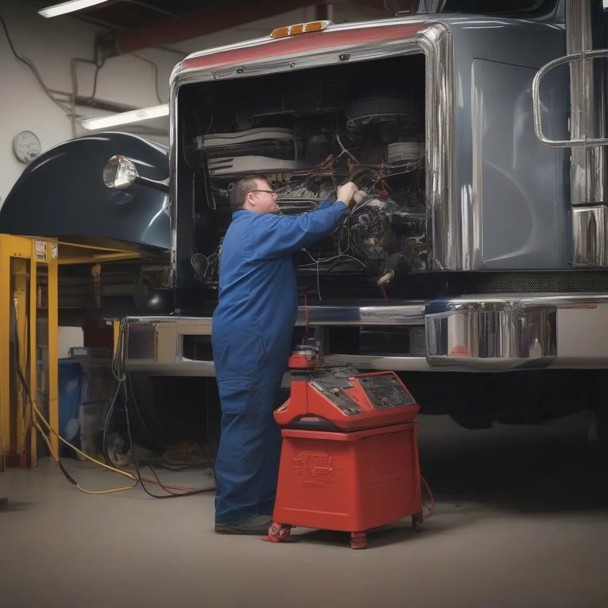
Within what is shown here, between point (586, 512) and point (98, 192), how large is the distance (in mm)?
3201

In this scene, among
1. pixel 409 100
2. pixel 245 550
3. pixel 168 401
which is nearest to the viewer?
pixel 245 550

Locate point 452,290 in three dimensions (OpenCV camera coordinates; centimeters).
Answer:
(63, -6, 375)

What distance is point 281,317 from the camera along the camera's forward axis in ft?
12.1

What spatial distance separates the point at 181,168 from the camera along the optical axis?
14.5ft

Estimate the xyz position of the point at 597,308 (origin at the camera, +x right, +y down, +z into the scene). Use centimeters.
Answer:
(107, 2, 324)

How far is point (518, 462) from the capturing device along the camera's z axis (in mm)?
5172

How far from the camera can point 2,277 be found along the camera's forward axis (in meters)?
5.29

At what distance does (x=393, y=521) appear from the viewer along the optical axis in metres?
3.37

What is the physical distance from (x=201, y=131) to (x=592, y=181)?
80.4 inches

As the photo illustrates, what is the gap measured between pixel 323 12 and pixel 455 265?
731 cm

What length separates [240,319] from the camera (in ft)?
12.0

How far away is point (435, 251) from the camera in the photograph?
3576mm

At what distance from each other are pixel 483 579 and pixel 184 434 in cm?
267

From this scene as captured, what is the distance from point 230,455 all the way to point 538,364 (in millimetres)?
1277

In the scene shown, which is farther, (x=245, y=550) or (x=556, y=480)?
(x=556, y=480)

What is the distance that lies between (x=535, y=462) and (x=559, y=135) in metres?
2.29

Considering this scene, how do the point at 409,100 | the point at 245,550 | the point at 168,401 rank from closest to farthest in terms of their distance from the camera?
the point at 245,550 → the point at 409,100 → the point at 168,401

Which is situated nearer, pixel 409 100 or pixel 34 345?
pixel 409 100

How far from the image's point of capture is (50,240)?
561 cm

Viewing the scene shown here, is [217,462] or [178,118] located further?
[178,118]

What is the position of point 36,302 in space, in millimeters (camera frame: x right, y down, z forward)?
(-1806, -10, 5996)

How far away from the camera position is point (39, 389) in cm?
564
